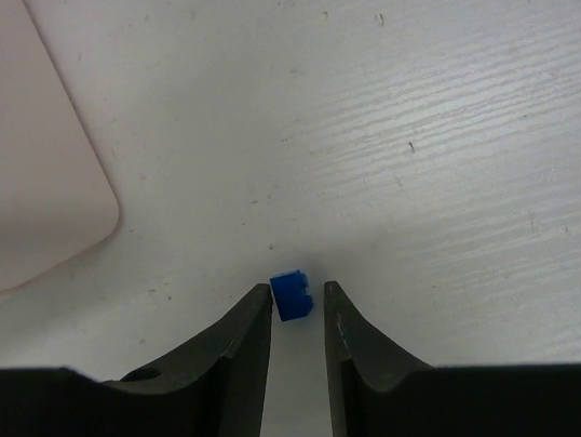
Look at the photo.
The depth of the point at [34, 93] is 16.8 centimeters.
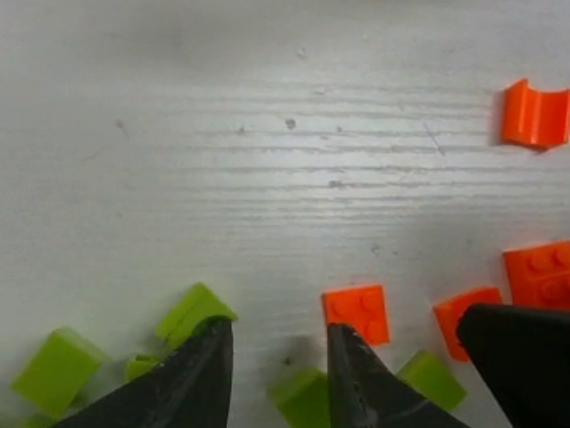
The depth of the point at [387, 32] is 17.7 centimeters.
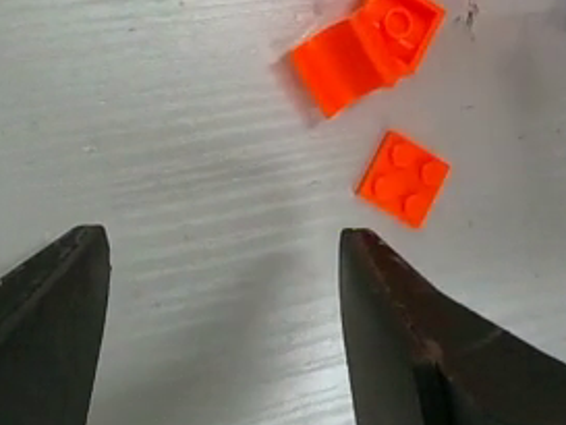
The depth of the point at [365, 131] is 17.5 centimeters.
